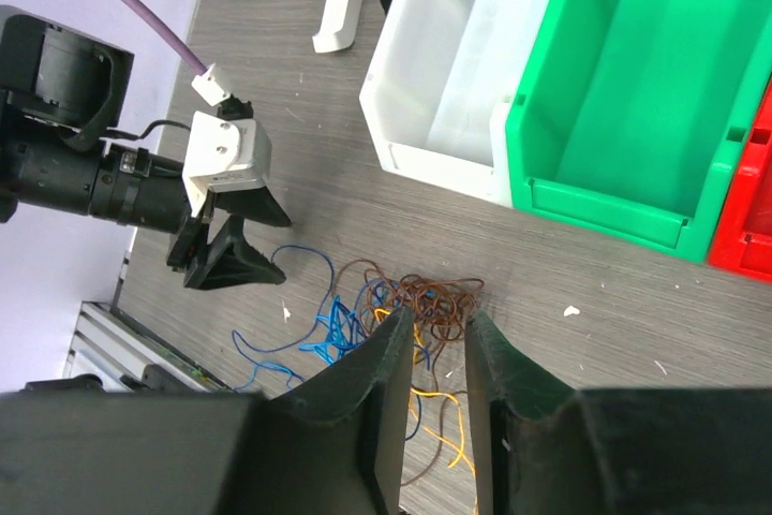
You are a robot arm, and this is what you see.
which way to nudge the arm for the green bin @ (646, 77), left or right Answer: Right
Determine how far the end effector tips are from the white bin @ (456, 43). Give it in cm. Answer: Roughly 30.6 cm
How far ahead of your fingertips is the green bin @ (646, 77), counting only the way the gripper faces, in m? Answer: Roughly 0.209 m
